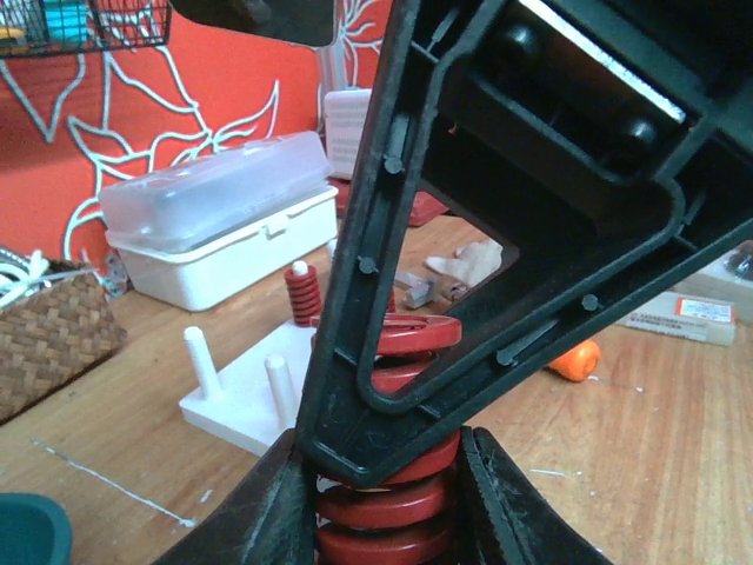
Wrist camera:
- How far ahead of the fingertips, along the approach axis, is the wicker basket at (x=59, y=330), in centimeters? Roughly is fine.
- 25 cm
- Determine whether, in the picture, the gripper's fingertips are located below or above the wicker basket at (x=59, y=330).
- below
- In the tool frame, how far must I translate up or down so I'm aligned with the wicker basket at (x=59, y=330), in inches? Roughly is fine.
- 5 in down
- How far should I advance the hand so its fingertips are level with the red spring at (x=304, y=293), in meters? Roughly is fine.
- 0.30 m
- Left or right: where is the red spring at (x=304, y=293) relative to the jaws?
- left
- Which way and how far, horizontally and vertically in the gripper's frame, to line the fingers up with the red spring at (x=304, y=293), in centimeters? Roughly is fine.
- 8 cm left, 11 cm down
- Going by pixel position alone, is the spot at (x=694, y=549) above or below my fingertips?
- below
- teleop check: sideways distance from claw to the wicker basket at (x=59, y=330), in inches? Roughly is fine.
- 11 in left
